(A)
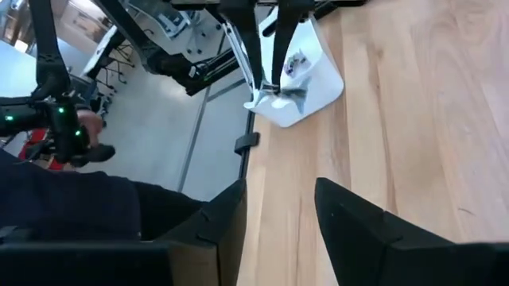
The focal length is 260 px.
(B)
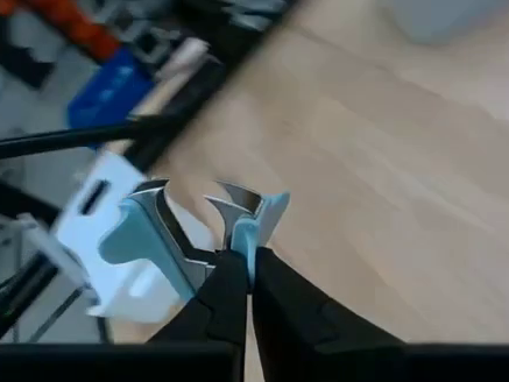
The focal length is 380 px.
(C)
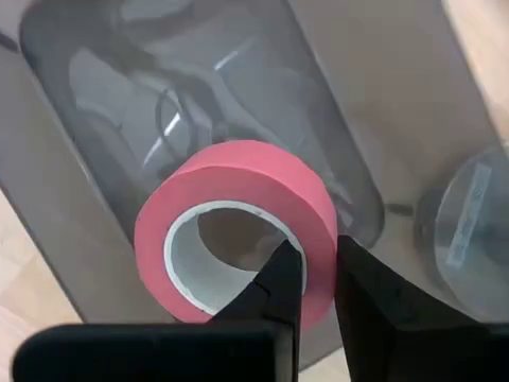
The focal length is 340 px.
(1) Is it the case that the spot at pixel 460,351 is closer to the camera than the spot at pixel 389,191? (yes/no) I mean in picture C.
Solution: Yes.
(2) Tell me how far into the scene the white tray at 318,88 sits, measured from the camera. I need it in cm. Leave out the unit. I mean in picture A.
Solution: 35.5
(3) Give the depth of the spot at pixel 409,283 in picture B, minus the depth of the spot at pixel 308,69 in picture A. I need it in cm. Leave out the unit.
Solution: -4.8
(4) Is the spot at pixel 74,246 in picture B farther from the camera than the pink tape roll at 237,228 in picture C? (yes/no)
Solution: Yes.
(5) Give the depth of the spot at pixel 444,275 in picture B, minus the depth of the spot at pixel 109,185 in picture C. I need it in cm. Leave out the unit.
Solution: 10.4
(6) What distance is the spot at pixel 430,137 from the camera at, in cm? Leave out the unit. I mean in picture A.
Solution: 27.1
